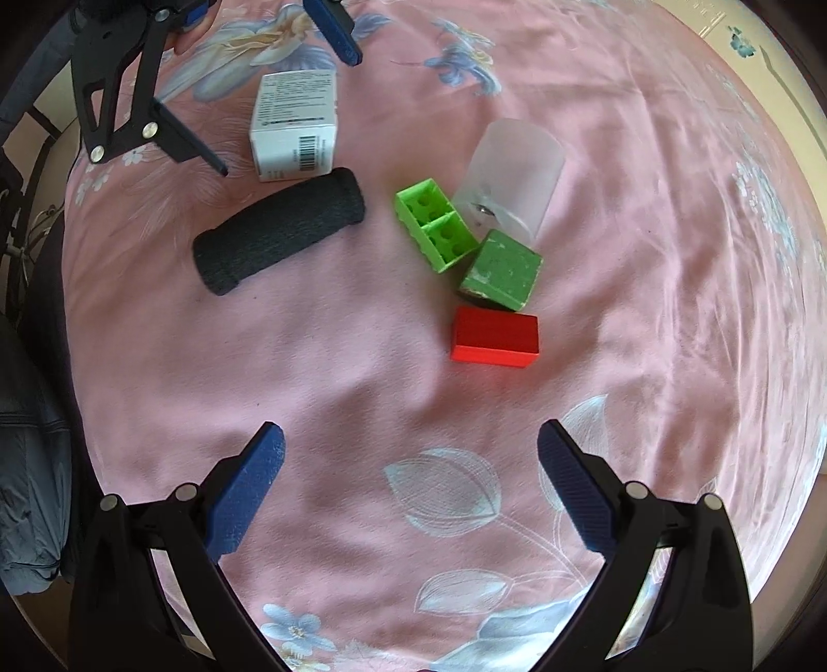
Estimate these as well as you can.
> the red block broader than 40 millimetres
no
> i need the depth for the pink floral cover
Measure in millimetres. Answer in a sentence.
The pink floral cover sits 136 millimetres from the camera.
